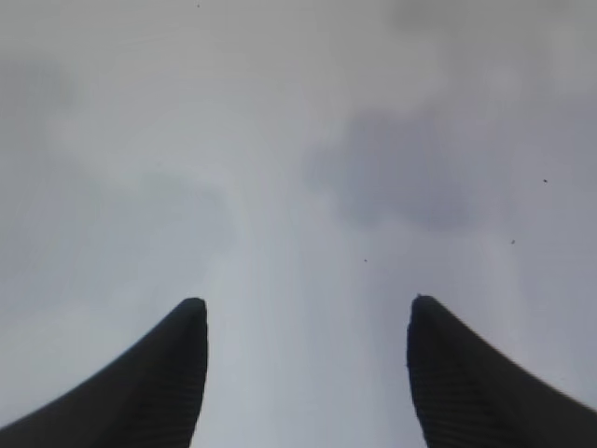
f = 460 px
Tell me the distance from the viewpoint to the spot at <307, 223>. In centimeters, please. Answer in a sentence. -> It's 26.6 centimeters away.
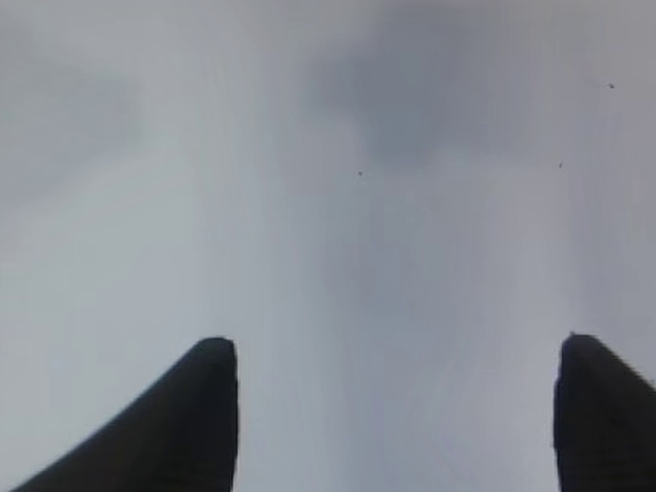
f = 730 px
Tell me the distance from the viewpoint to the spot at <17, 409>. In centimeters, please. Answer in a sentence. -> It's 27.9 centimeters away.
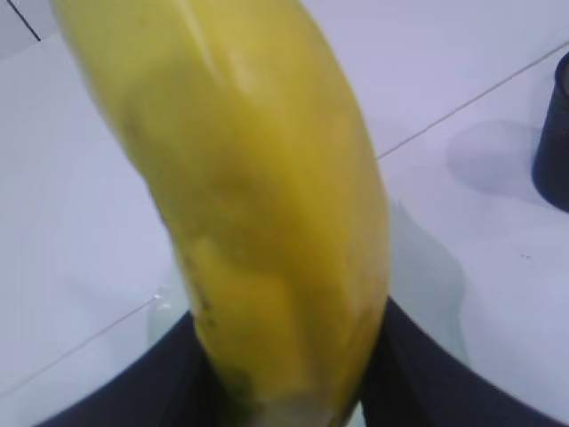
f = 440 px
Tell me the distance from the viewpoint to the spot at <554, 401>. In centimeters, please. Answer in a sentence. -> It's 26.6 centimeters away.
